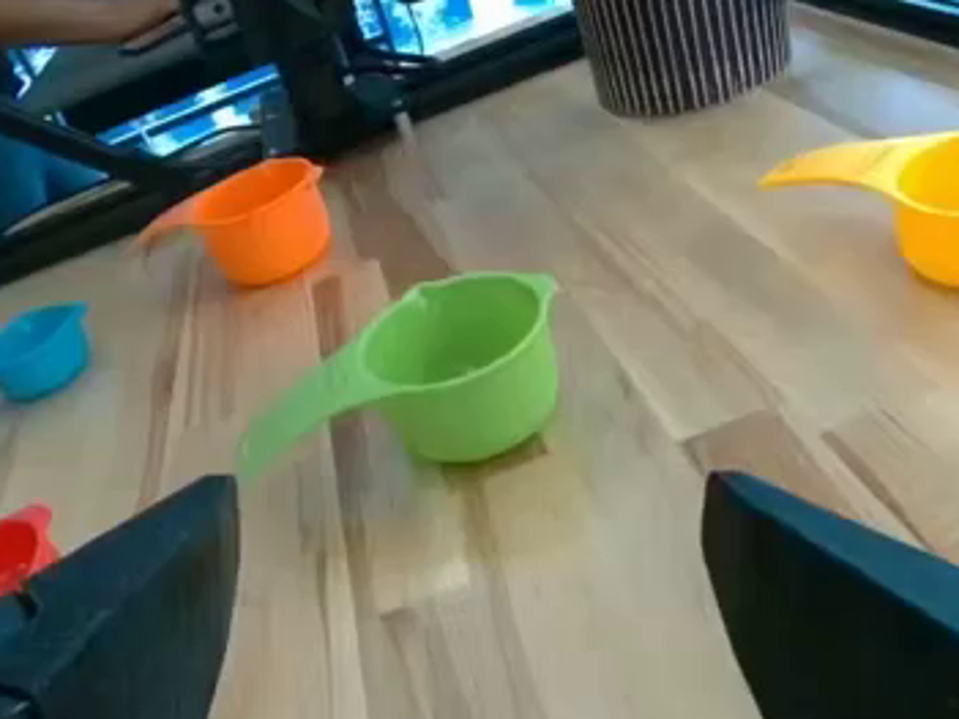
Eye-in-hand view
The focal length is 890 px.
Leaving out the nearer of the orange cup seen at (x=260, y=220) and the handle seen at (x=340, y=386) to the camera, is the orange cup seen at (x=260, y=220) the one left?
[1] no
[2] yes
2
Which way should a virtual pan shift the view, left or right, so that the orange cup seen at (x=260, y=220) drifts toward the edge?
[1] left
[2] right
2
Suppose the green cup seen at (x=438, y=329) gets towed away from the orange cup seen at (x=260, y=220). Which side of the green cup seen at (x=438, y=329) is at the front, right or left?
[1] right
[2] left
1
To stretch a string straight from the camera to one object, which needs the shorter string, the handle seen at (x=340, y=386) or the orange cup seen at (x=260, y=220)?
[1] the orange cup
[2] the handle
2
